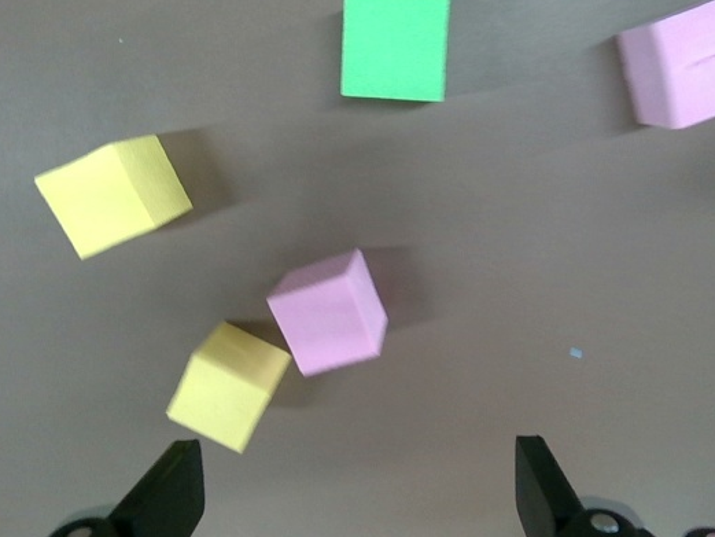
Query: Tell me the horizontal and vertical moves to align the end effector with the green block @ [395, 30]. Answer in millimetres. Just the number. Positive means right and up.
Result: +13, +170
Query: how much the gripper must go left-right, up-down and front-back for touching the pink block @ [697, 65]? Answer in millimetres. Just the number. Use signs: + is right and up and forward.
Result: +187, +151, +155
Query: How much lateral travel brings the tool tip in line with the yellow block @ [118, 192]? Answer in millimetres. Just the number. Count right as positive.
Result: -167
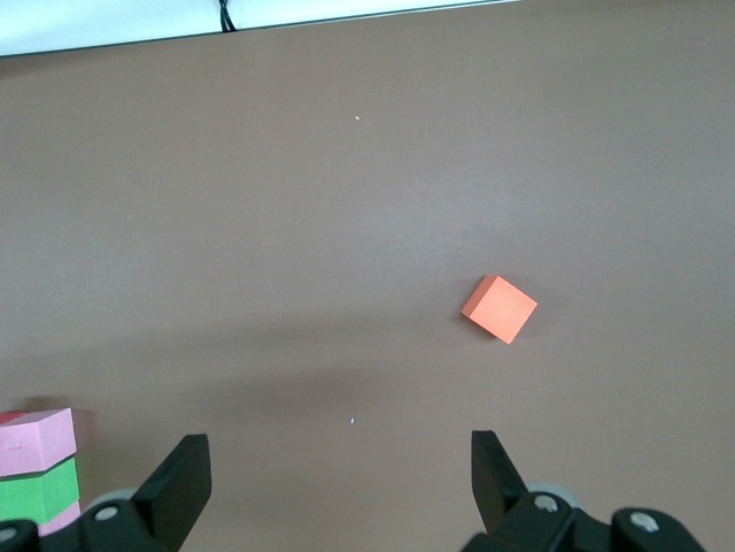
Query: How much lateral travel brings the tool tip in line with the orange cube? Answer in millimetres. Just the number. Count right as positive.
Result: +169
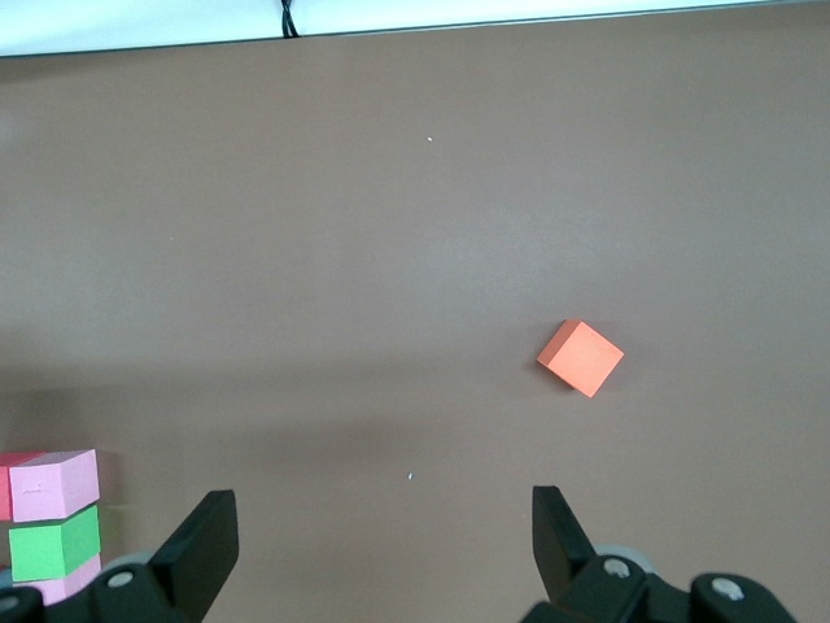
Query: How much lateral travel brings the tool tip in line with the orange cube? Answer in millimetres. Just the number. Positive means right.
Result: +187
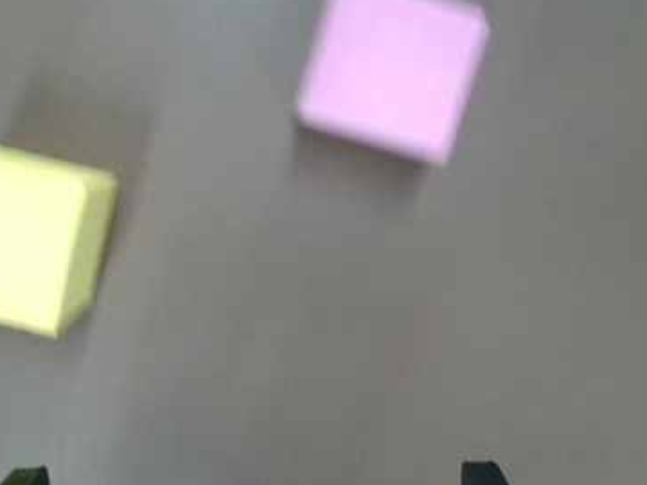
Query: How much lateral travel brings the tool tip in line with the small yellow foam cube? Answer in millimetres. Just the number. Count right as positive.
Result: -100
